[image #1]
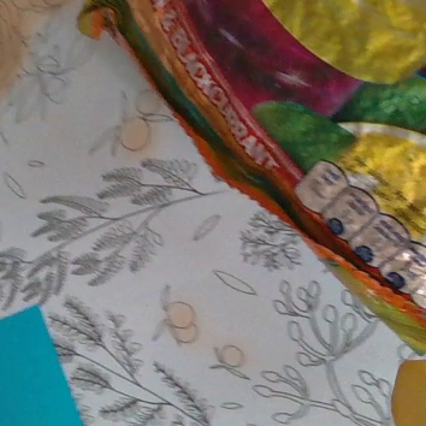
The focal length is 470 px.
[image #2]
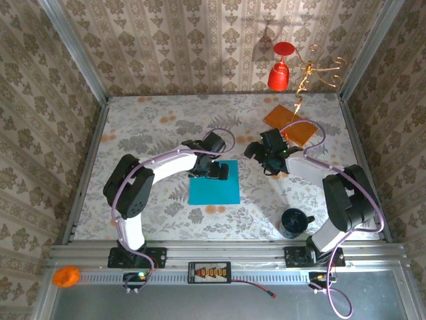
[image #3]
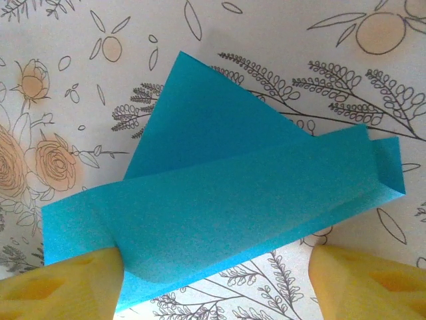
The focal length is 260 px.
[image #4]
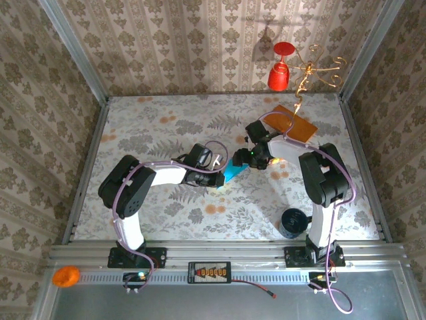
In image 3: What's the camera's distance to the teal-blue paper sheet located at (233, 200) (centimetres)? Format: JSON {"estimate_cm": 8.3}
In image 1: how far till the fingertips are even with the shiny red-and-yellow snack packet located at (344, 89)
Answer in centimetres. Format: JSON {"estimate_cm": 2.8}
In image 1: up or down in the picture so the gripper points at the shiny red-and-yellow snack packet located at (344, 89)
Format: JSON {"estimate": "up"}
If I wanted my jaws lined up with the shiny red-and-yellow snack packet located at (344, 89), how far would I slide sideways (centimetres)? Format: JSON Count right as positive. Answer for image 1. {"right_cm": 3.6}
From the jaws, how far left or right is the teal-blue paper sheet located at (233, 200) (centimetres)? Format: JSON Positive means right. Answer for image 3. {"right_cm": 0.5}
